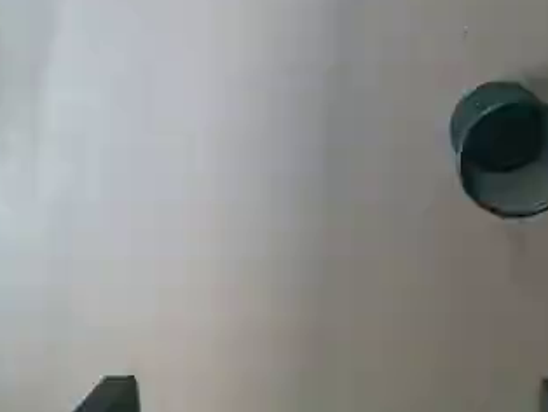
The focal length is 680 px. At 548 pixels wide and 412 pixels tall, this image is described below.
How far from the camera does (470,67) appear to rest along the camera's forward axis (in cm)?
54.5

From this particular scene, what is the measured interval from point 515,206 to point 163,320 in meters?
0.351

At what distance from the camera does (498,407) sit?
64.9 cm

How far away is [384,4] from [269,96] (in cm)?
12.6

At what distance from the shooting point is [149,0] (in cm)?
57.2

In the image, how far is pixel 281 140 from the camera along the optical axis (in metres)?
0.594

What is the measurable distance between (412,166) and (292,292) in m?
0.164

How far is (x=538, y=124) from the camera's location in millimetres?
510

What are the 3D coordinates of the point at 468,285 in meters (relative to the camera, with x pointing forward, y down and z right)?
(0.611, 0.073, 0.179)

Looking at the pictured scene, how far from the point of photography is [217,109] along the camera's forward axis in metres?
0.594

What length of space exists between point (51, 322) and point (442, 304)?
1.218 ft

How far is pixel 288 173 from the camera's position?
23.73 inches

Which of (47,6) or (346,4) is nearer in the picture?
(346,4)

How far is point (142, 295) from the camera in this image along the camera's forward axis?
66.8 cm

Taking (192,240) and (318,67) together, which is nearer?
(318,67)

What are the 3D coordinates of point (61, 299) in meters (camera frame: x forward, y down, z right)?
(0.683, 0.086, -0.196)

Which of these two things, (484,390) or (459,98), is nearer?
(459,98)

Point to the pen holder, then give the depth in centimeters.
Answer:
[515, 151], 52.5 centimeters
